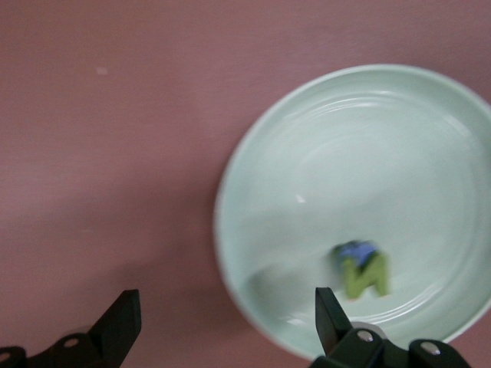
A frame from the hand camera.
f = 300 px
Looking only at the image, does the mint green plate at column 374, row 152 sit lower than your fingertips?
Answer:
no
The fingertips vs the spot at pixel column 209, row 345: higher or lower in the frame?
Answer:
higher
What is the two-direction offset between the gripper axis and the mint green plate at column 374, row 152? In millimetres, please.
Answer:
right: 97, up: 77
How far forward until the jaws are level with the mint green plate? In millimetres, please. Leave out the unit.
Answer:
45
